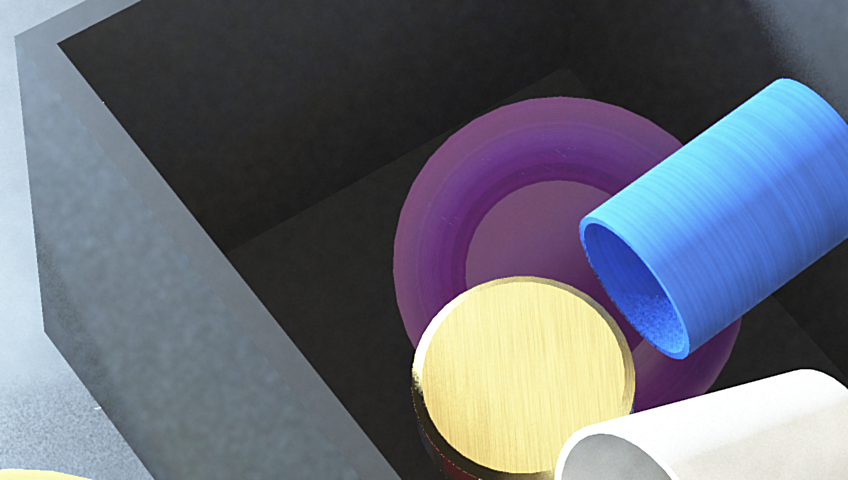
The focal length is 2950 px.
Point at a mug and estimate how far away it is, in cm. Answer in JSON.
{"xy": [724, 219], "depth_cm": 115.8}
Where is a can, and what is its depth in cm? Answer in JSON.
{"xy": [517, 378], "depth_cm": 111.7}
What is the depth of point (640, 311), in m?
1.212
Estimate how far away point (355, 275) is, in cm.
135.7
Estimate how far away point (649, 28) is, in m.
1.339
